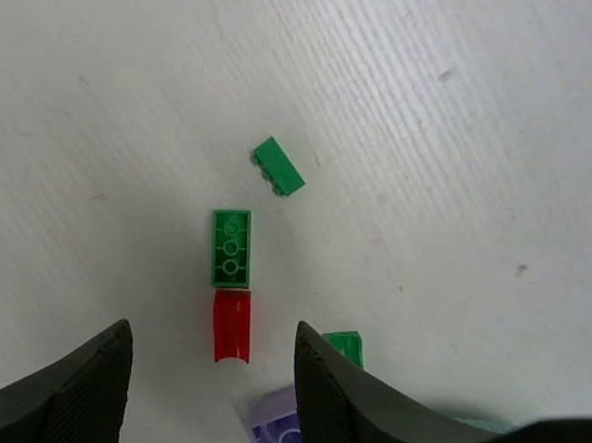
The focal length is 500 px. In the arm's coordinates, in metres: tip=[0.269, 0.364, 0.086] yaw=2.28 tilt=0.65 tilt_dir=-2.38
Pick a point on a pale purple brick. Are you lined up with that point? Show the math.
Pale purple brick: pixel (280, 432)
Where the gripper would land, going straight down: (223, 283)
Error right in the picture ~ 0.025 m
Error up in the picture ~ -0.068 m
Picture right, in the arm's axes = (cos(yaw), sin(yaw)) = (cos(2.28), sin(2.28)) = (-0.651, 0.759)
Picture up, in the arm's axes = (-sin(yaw), cos(yaw)) = (-0.759, -0.651)
Move = error right * picture right + error up * picture up = 0.025 * (-0.651, 0.759) + (-0.068) * (-0.759, -0.651) = (0.035, 0.063) m
Target = tip + move = (0.269, 0.364) + (0.035, 0.063) = (0.304, 0.427) m
Distance to move = sqrt(0.035**2 + 0.063**2) = 0.072 m
Lined up (within 0.02 m)? 0.072 >= 0.02, so no
